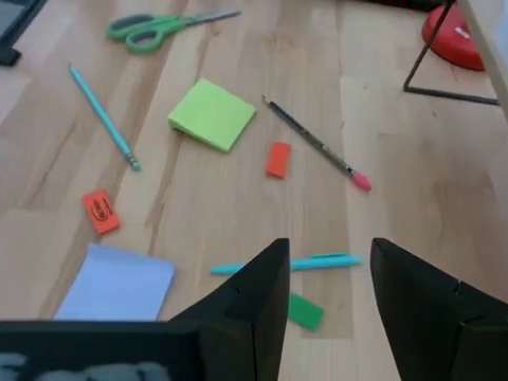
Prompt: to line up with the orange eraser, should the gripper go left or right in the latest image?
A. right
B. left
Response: B

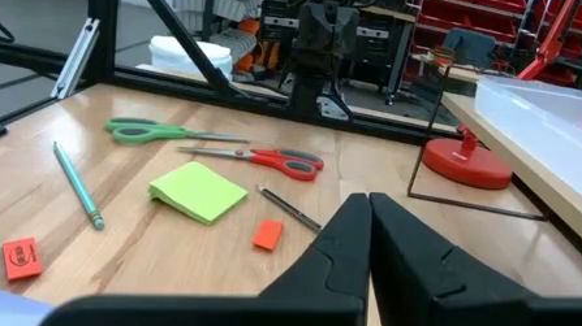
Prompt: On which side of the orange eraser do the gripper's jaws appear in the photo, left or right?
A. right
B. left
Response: A

